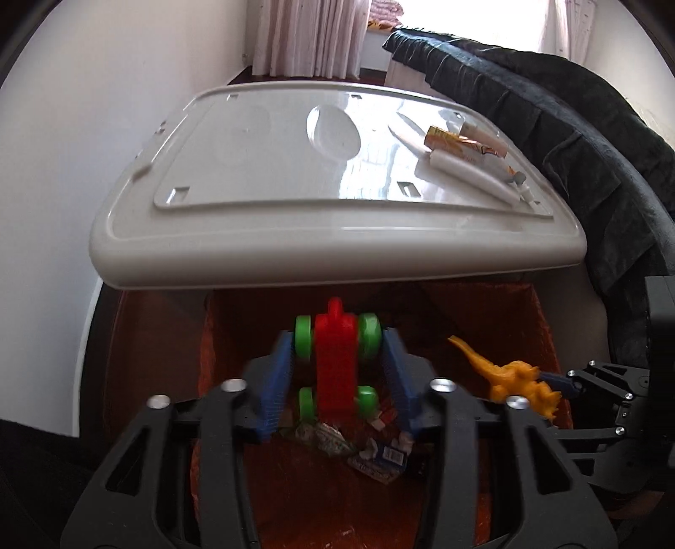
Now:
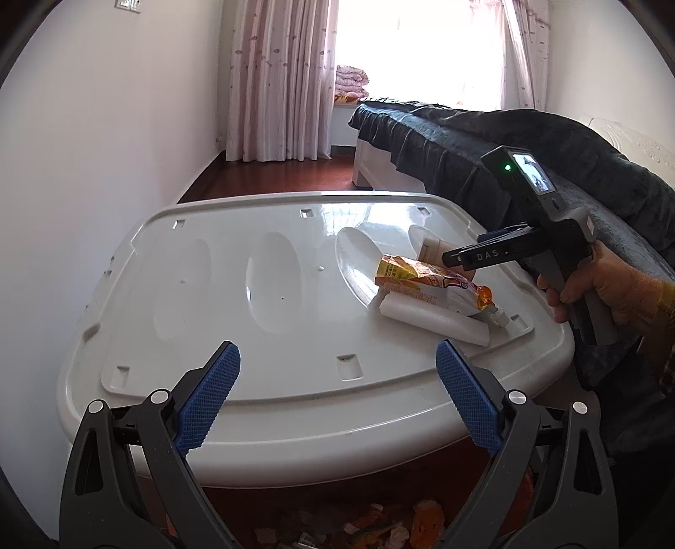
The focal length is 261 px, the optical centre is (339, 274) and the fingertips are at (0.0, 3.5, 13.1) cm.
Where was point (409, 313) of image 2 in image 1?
[455, 164]
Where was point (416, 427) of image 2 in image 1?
[468, 239]
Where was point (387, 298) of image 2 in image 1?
[435, 152]
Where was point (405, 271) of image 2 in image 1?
[450, 135]
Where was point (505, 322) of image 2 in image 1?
[529, 197]
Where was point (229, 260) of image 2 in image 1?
[289, 118]
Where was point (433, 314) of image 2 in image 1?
[475, 169]
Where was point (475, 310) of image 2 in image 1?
[507, 175]
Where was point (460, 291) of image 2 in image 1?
[495, 159]
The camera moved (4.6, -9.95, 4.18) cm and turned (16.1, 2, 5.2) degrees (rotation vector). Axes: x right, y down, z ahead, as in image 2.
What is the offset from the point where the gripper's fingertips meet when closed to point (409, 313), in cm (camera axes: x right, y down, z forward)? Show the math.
Match in image 1: (455, 164)
Lens distortion: too large to triangulate
Depth ≈ 25.5 cm
Right of the camera ≈ 7.1 cm
Down from the camera ≈ 3.9 cm
From the fingertips = (right, down, depth) - fingertips = (7.1, 3.9, 25.5) - (0.0, 3.5, 13.1) = (7.1, 0.4, 12.4) cm
Would the fingertips close on that exact spot? no
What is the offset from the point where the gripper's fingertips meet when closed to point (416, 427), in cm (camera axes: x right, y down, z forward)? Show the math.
Match in image 1: (468, 239)
Lens distortion: too large to triangulate
Depth ≈ 17.0 cm
Right of the camera ≈ 6.0 cm
Down from the camera ≈ 11.8 cm
From the fingertips = (right, down, depth) - fingertips = (6.0, 11.8, 17.0) - (0.0, 3.5, 13.1) = (6.0, 8.3, 3.9) cm
Would the fingertips close on that exact spot? no
